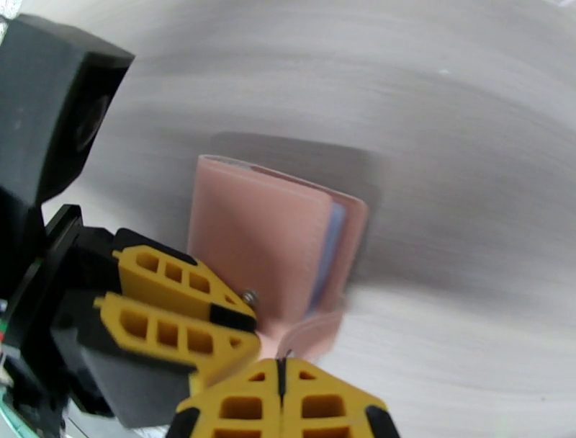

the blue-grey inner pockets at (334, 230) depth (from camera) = 10.4cm
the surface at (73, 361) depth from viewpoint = 6.8cm
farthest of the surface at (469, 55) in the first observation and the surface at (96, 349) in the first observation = the surface at (469, 55) in the first observation
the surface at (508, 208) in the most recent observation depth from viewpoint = 10.2cm
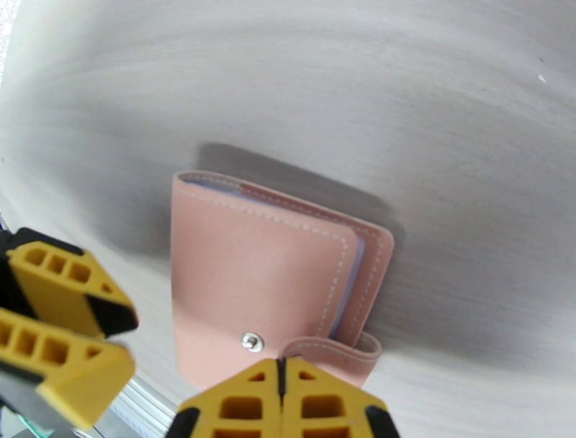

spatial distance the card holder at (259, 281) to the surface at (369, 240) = 3.6cm
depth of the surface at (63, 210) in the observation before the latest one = 11.2cm
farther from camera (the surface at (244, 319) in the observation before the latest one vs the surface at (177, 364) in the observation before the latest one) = the surface at (244, 319) in the observation before the latest one
